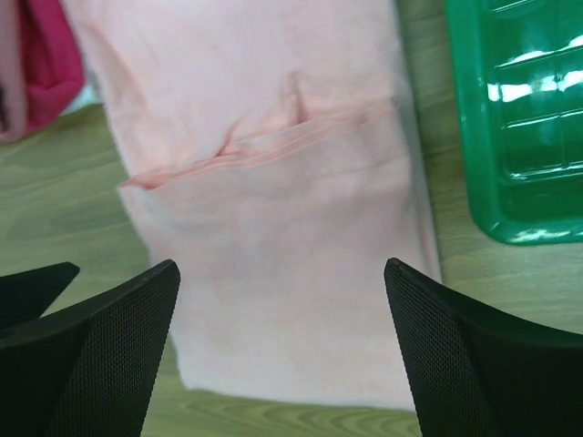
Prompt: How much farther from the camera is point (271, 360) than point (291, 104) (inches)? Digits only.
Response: 1.8

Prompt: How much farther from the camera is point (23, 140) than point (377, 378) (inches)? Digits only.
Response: 4.5

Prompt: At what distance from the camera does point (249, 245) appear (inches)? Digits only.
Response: 10.3

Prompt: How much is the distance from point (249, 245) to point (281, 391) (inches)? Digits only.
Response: 4.5

